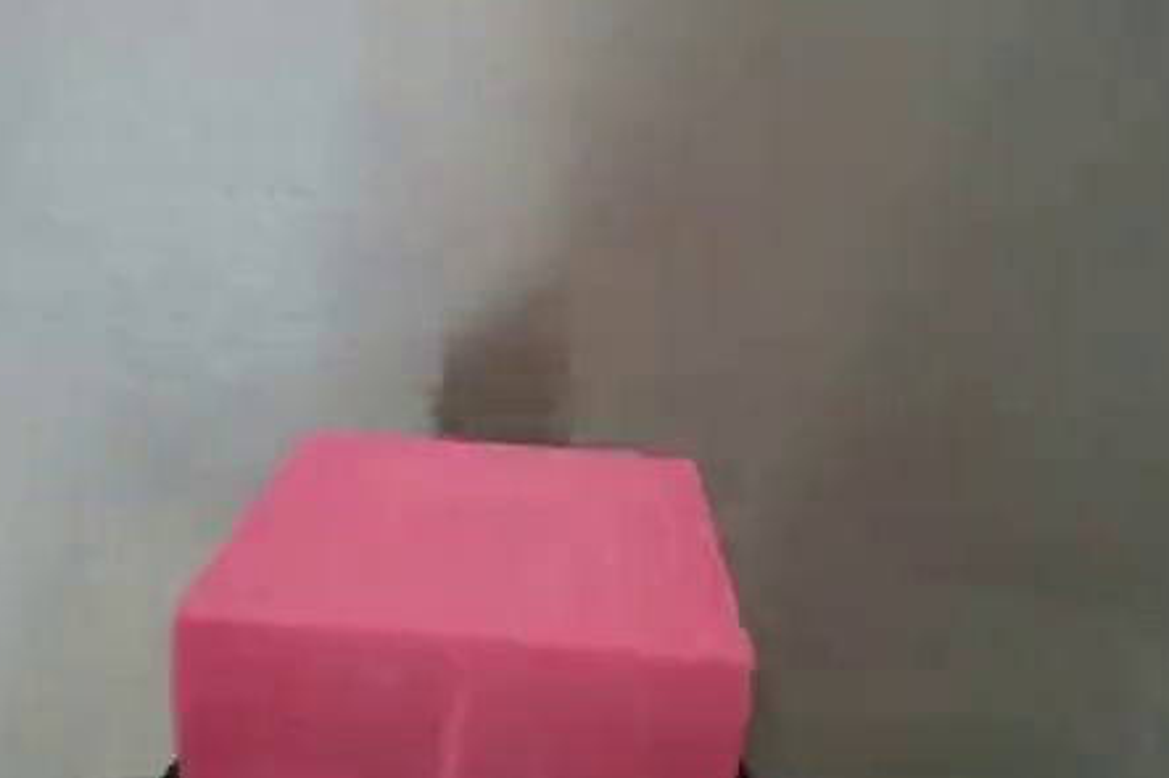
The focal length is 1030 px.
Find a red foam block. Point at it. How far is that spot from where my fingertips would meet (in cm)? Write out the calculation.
Where the fingertips would meet: pixel (478, 721), depth ≈ 15.6 cm
Red foam block: pixel (465, 658), depth ≈ 10.0 cm
Ahead = object depth - fingertip depth = 10.0 - 15.6 = -5.6 cm
Right of the fingertips ≈ 0.2 cm
Down from the fingertips ≈ -2.4 cm
Straight-line distance = √(ahead² + right² + down²) = √((-5.6)² + 0.2² + (-2.4)²) = 6.1 cm
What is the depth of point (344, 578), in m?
0.108
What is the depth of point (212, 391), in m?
0.203
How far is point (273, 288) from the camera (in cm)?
19.5
